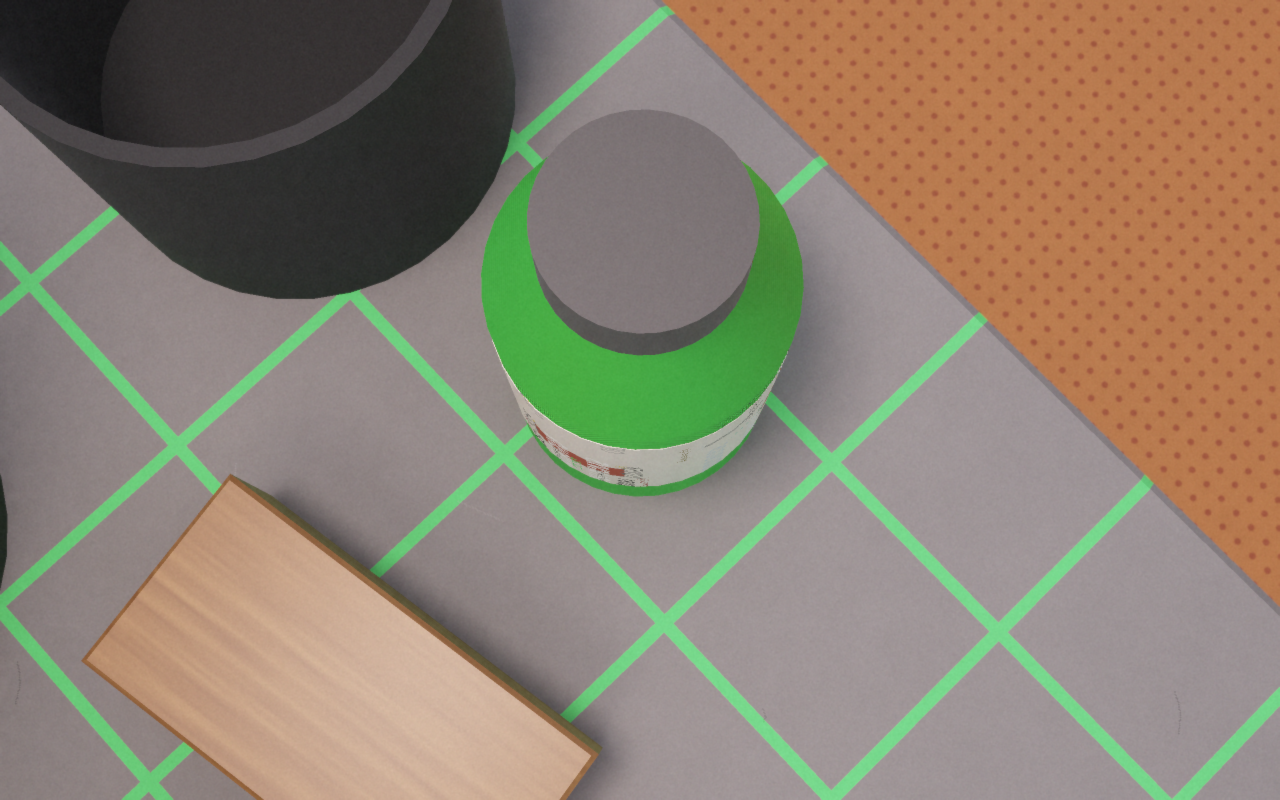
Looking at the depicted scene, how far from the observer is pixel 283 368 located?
0.291 m

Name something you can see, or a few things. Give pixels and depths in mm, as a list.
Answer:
- block [323,673]: 250 mm

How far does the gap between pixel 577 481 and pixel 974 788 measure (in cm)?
9.2

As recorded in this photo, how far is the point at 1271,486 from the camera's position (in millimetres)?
1127

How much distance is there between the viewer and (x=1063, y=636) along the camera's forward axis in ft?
0.926

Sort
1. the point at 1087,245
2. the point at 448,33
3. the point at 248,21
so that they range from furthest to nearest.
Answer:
the point at 1087,245, the point at 248,21, the point at 448,33

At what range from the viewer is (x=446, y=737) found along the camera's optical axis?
24.8 centimetres

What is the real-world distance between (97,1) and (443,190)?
7.9 centimetres

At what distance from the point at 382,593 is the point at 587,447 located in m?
0.045

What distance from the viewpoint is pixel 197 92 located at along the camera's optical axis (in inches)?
11.70

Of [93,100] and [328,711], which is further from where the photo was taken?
[93,100]

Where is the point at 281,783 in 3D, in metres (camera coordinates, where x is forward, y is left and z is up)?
(0.247, 0.058, -0.062)

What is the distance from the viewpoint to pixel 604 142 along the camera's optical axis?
0.198 m

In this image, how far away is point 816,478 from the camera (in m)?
0.288

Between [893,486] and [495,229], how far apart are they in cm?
10.2

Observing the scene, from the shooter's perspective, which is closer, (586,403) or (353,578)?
(586,403)

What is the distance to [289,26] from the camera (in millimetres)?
300

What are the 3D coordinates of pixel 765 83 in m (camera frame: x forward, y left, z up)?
(1.185, -0.097, 0.245)
